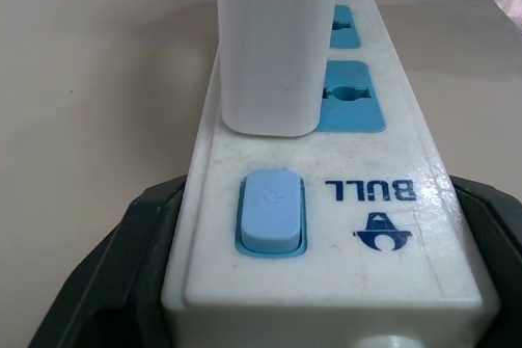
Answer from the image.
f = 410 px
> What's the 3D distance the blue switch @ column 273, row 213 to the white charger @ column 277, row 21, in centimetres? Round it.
Straight line: 4 cm.
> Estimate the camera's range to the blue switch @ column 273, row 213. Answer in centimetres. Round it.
Looks like 8 cm.
